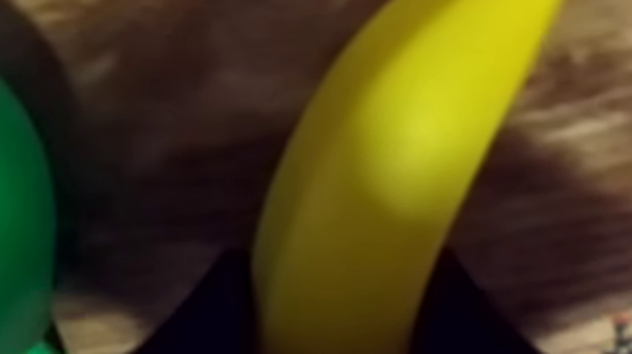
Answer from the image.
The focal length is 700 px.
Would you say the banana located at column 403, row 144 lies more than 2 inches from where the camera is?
yes
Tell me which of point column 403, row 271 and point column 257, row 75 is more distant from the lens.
point column 257, row 75
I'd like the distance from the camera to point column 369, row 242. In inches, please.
4.0
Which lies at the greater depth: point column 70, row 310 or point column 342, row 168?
point column 70, row 310
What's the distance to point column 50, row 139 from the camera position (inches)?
5.2
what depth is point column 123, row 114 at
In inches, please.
5.1
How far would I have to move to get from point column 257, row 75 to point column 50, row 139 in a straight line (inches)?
1.8
